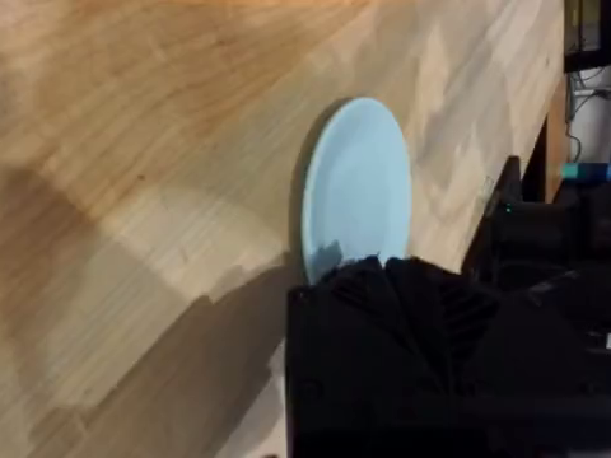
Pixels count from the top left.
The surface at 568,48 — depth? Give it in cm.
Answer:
113.3
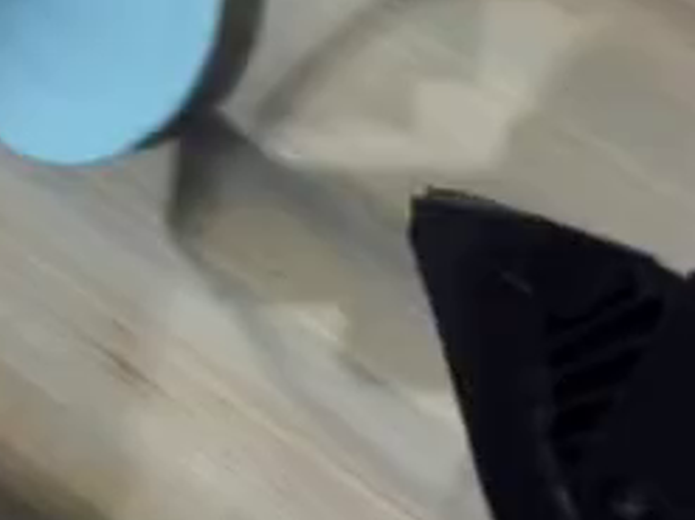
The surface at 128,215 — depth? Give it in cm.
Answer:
35.5
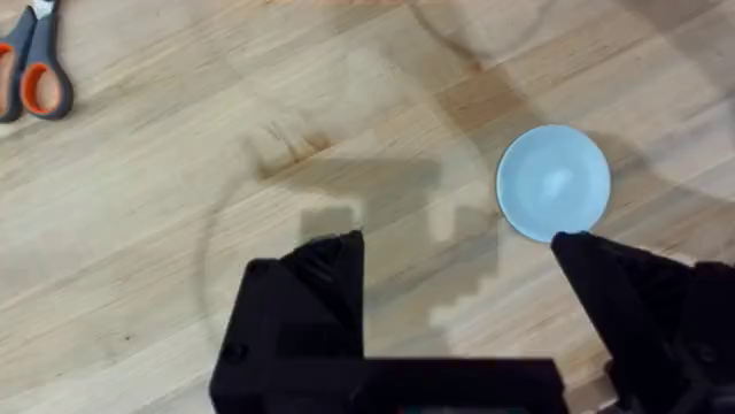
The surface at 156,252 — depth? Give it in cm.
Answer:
38.9
